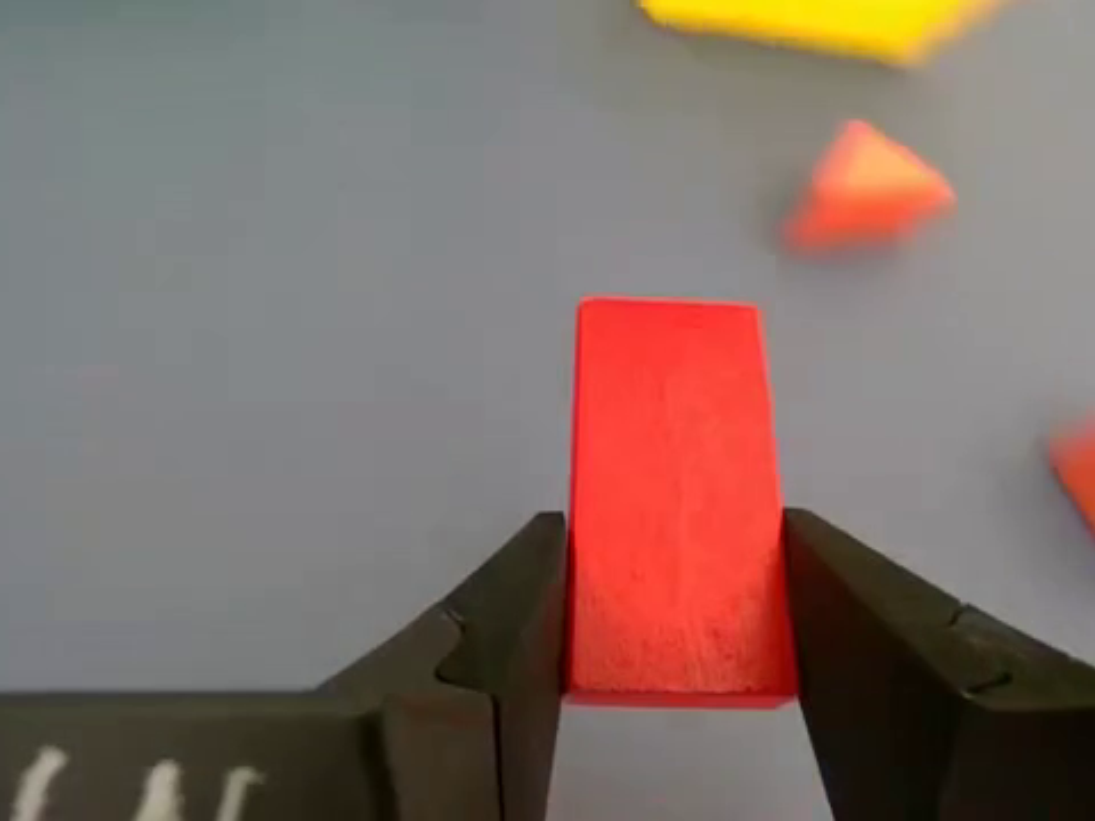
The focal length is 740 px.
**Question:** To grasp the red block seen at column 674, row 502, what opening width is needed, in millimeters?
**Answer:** About 28 millimeters.

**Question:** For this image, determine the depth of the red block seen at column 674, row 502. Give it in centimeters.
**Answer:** About 10.0 centimeters.

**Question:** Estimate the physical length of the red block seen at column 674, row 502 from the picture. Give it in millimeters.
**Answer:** About 59 millimeters.

